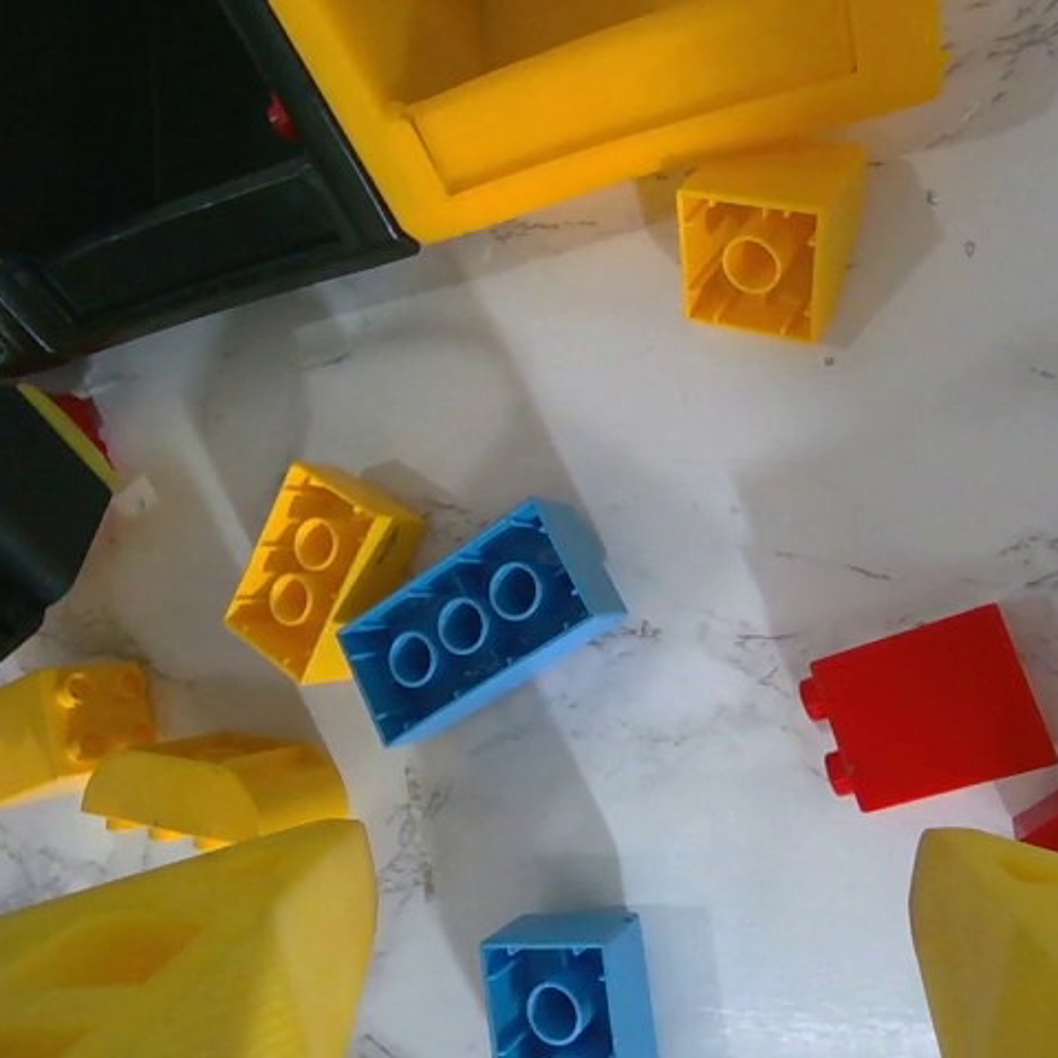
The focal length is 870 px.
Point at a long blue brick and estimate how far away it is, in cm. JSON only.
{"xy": [479, 620], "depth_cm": 20.7}
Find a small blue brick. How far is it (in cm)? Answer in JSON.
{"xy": [563, 992], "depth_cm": 19.1}
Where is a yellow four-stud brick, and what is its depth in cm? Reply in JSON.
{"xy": [768, 247], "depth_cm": 17.8}
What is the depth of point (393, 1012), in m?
0.226
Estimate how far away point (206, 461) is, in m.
0.263
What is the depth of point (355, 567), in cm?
21.1
